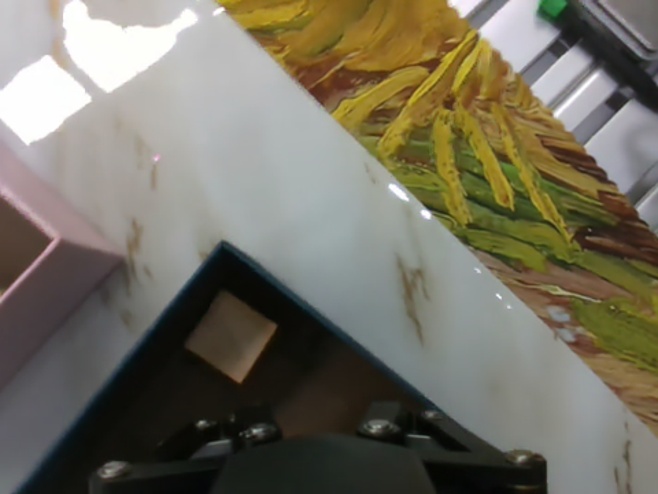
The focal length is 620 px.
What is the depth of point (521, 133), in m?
0.313
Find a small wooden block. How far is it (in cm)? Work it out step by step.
Location: (230, 336)
Edges: (212, 364), (250, 307)
Span in the image = sqrt((250 - 212)^2 + (364 - 307)^2) = 69 px
Real span: about 3.1 cm
Depth = focal length * real span / span in the image = 620 * 3.1 / 69 = 27.9 cm
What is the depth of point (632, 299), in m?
0.303
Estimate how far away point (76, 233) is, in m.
0.265
